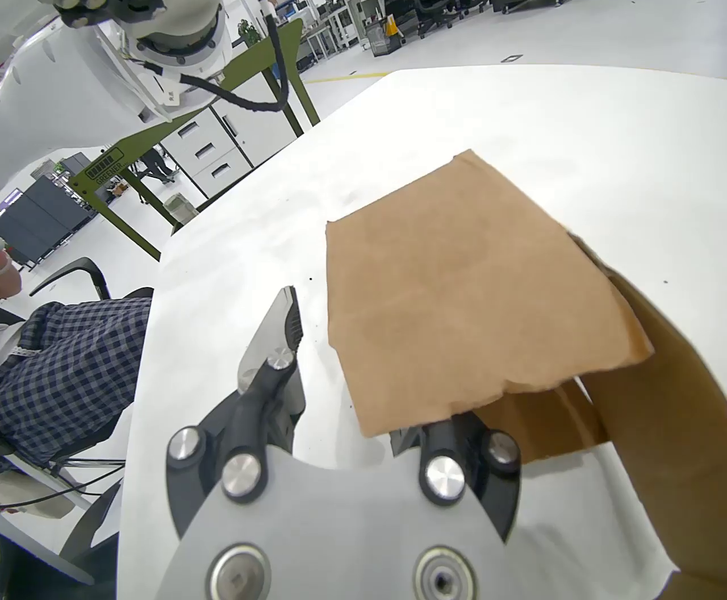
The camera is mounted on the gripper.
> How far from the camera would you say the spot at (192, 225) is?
It's about 0.475 meters away.
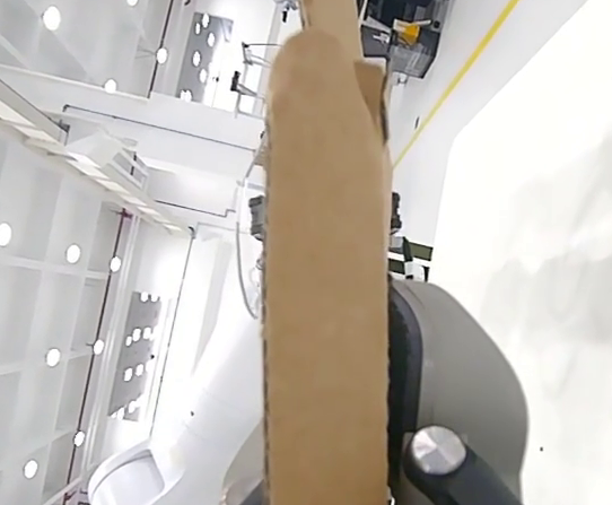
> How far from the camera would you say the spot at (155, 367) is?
It's about 6.532 meters away.
